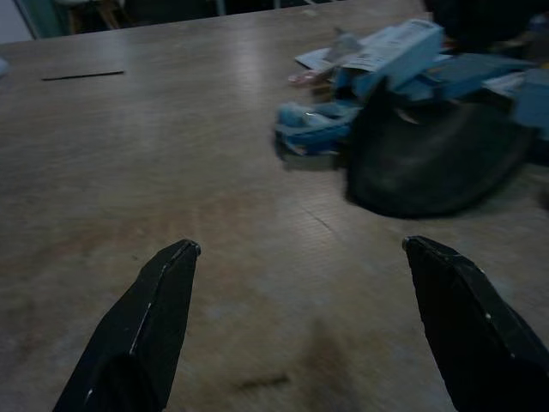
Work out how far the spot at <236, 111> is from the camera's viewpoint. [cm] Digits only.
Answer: 28.9
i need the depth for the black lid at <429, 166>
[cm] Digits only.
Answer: 21.0
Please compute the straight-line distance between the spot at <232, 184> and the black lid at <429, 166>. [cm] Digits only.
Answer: 11.9
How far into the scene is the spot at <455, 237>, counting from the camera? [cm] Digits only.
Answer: 17.7
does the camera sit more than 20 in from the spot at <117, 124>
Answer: no
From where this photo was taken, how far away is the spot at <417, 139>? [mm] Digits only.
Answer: 229
